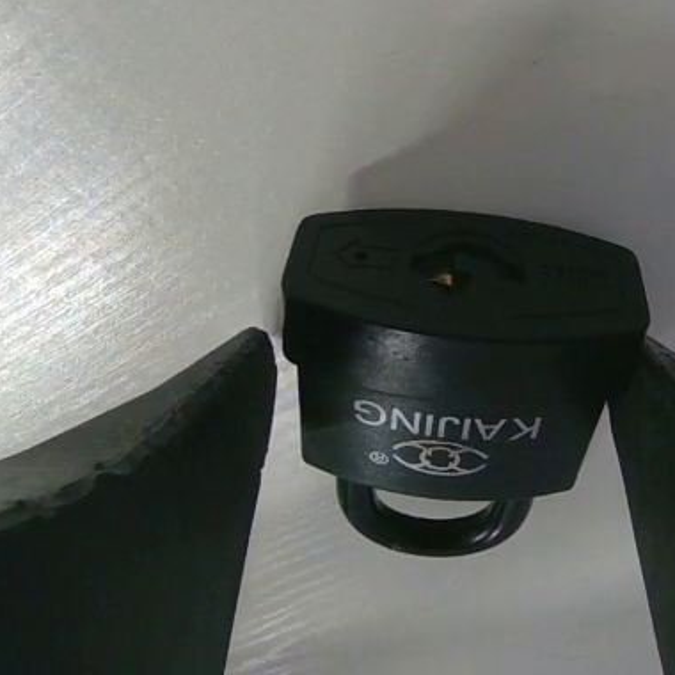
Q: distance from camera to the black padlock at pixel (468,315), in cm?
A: 11.6 cm
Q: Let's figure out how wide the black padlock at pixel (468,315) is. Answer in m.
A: 0.053 m
